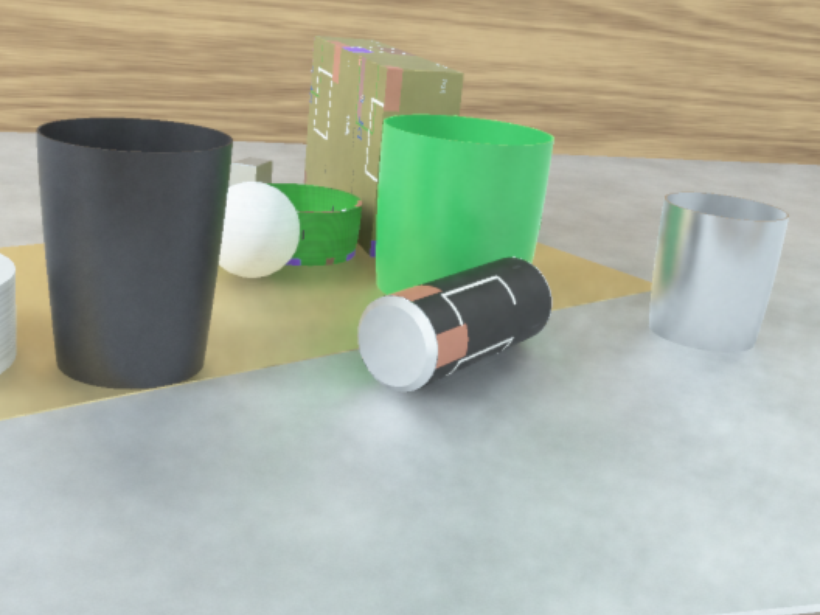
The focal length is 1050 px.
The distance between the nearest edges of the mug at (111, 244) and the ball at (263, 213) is 0.081 m.
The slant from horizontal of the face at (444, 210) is 88°.
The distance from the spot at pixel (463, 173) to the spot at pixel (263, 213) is 0.137 m.
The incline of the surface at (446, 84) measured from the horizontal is 90°.
